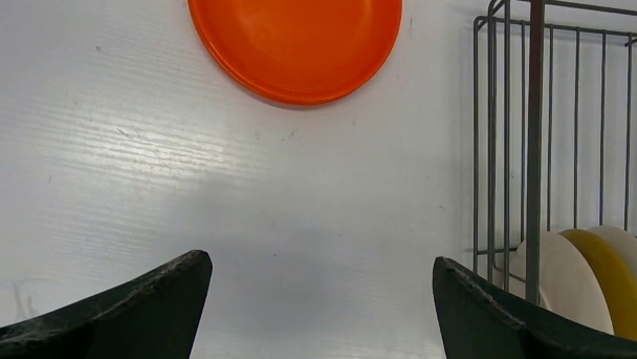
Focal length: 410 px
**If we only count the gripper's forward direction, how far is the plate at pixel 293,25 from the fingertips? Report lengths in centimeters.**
21.6

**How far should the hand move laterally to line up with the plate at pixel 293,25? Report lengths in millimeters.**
26 to the left

